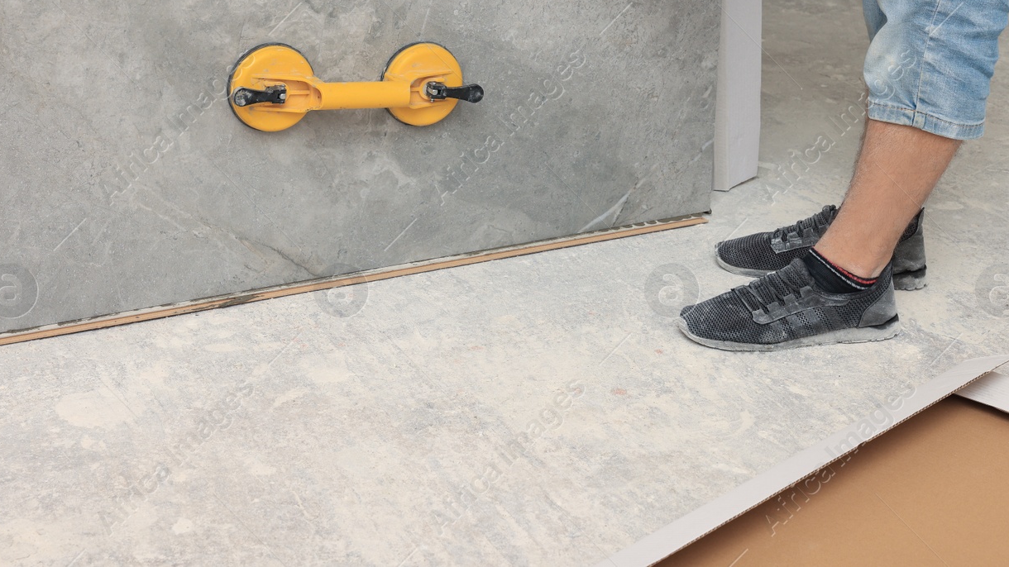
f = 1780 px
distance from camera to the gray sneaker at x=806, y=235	2.47 m
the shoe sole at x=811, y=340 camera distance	2.30 m
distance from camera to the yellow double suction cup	2.23 m
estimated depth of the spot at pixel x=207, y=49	2.20 m
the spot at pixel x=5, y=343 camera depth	2.20 m
